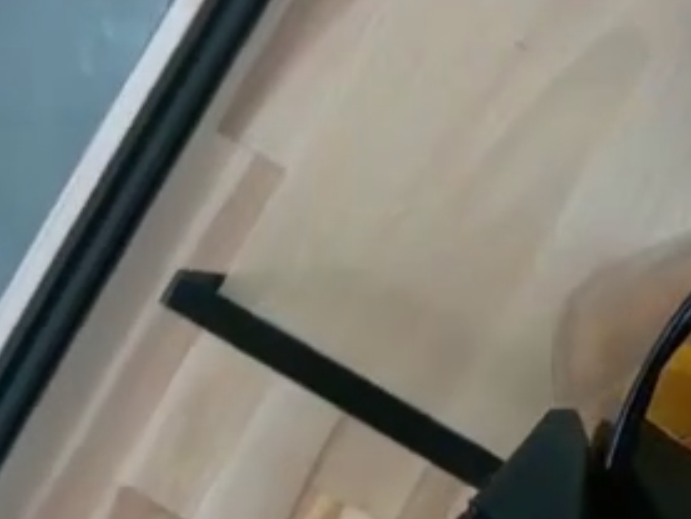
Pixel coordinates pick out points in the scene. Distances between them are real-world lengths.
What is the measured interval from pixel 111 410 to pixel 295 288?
0.211m

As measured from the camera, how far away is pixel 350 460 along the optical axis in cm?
41.0

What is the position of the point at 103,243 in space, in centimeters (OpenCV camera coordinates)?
(-11.7, -0.7, 43.8)

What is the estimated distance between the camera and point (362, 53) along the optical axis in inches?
10.54

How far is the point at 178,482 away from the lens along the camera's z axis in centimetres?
42.9

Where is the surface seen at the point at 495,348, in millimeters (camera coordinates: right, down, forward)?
(48, 28, 252)

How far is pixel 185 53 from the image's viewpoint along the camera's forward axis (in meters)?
0.427

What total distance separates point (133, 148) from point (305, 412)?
0.156 metres

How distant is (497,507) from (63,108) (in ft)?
4.699

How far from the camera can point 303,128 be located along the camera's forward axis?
422 mm

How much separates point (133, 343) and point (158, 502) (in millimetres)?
82

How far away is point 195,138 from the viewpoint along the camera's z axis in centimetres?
43.3

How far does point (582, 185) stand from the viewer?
0.249m

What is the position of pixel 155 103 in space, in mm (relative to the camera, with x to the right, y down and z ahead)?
(-89, -76, 430)

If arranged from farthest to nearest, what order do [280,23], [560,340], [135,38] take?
[135,38]
[280,23]
[560,340]

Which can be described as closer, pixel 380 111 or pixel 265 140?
pixel 380 111

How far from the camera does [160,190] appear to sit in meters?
0.436

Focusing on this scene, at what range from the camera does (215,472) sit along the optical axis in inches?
16.71

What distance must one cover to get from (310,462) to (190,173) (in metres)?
0.157

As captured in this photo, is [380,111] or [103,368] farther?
[103,368]

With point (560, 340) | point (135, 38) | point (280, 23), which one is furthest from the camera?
point (135, 38)

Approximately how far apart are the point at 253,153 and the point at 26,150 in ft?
3.591

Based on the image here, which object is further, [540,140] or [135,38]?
[135,38]
